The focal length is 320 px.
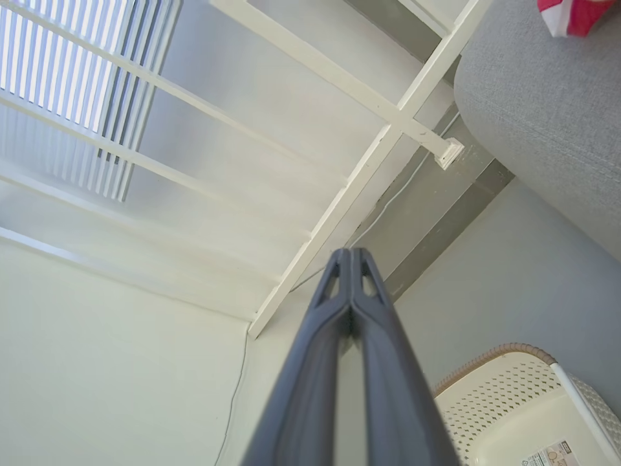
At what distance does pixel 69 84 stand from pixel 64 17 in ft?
0.51

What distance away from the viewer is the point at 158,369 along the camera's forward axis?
3.276ft

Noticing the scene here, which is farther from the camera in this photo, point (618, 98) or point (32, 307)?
point (32, 307)

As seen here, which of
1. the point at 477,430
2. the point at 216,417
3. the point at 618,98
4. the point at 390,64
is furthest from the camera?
the point at 216,417

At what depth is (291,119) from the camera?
961 mm

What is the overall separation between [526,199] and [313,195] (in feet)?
2.18

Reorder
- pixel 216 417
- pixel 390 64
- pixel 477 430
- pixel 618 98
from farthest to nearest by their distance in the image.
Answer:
pixel 216 417
pixel 390 64
pixel 477 430
pixel 618 98

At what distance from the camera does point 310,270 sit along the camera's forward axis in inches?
46.25

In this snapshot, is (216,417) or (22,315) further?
(216,417)

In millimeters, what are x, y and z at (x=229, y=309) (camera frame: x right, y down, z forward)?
(-261, 251, 1068)

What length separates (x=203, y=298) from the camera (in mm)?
1051

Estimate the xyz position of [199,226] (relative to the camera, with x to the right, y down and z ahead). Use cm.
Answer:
(-36.7, -2.2, 109.5)

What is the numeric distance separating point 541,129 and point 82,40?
0.92m

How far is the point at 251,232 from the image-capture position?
1.16m

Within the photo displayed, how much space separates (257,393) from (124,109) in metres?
0.96

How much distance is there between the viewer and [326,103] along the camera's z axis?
3.065 feet

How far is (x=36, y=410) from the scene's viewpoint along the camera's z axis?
2.848 feet

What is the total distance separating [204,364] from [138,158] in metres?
0.66

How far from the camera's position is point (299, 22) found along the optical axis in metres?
0.82

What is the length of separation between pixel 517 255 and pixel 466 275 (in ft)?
0.39

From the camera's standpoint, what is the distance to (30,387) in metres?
0.87

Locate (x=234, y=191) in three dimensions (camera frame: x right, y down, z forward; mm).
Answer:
(-251, -139, 1090)

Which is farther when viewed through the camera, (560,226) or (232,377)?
(232,377)
